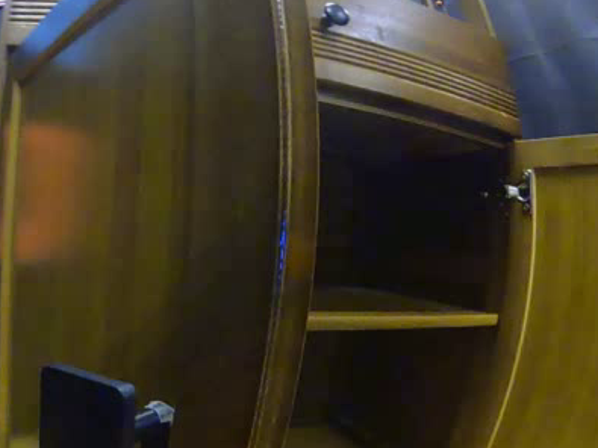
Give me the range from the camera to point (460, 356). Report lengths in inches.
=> I'd estimate 23.2 in.
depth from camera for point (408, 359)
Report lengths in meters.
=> Close to 0.691 m.
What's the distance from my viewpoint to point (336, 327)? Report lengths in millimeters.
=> Its depth is about 424 mm.
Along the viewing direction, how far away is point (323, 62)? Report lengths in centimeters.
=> That's 41.7 cm.
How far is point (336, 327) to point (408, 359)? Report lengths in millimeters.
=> Just about 322 mm.
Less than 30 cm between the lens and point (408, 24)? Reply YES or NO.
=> NO
